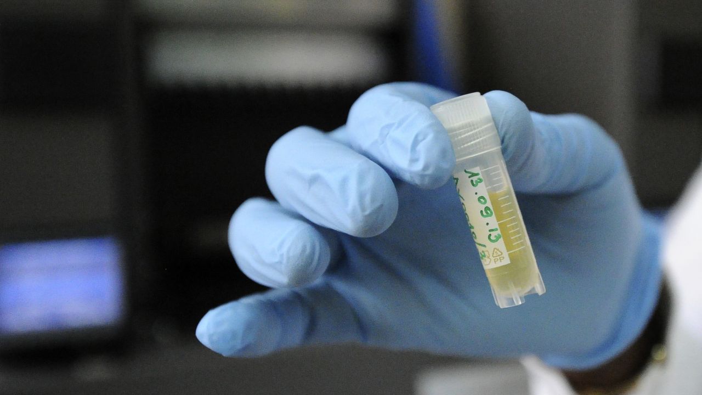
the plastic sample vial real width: 1 cm
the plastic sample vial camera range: 16 cm
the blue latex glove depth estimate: 19 cm
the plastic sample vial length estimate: 5 cm
